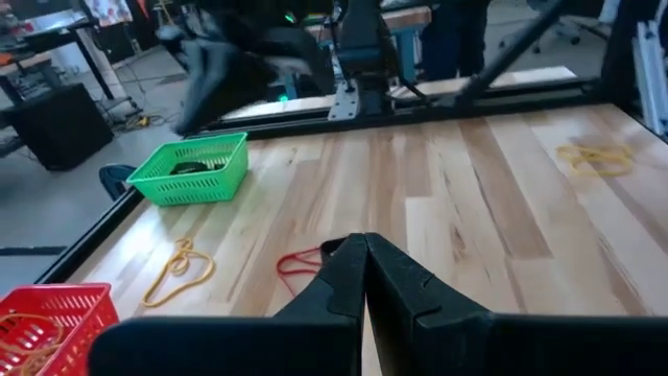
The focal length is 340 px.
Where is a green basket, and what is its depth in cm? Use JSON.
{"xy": [210, 186], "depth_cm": 46.7}
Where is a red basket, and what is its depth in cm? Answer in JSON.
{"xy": [77, 304], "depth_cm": 31.7}
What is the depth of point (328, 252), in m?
0.352
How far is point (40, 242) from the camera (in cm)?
210.5
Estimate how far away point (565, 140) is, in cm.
45.5
